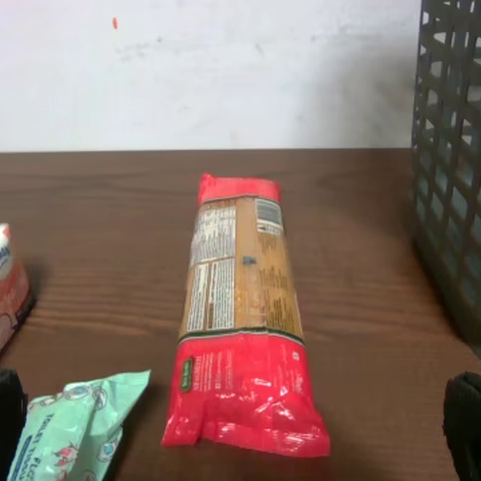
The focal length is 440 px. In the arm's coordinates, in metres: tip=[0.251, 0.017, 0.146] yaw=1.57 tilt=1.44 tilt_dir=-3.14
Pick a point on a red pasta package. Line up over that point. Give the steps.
Red pasta package: pixel (243, 406)
Going straight down, the gripper lands: below the picture
Offset right in the picture ≈ 0.002 m
Offset up in the picture ≈ 0.091 m
Picture right, in the arm's axes = (cos(yaw), sin(yaw)) = (cos(1.57), sin(1.57)) = (0.001, 1.000)
Picture up, in the arm's axes = (-sin(yaw), cos(yaw)) = (-1.000, 0.001)
Move = offset right × picture right + offset up × picture up = 0.002 × (0.001, 1.000) + 0.091 × (-1.000, 0.001) = (-0.091, 0.002) m
Target = tip + move = (0.251, 0.017) + (-0.091, 0.002) = (0.160, 0.019) m
Length of the move = √((-0.091)² + 0.002²) = 0.091 m
Lined up already (within 0.02 m)? 0.091 ≥ 0.02, so no
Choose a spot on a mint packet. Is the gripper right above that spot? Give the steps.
Mint packet: pixel (71, 438)
Going straight down, the gripper lands: below the picture
Offset right in the picture ≈ -0.081 m
Offset up in the picture ≈ 0.059 m
Picture right, in the arm's axes = (cos(yaw), sin(yaw)) = (cos(1.57), sin(1.57)) = (0.001, 1.000)
Picture up, in the arm's axes = (-sin(yaw), cos(yaw)) = (-1.000, 0.001)
Move = offset right × picture right + offset up × picture up = -0.081 × (0.001, 1.000) + 0.059 × (-1.000, 0.001) = (-0.059, -0.081) m
Target = tip + move = (0.251, 0.017) + (-0.059, -0.081) = (0.192, -0.064) m
Length of the move = √((-0.059)² + (-0.081)²) = 0.100 m
Lined up (within 0.02 m)? 0.100 ≥ 0.02, so no
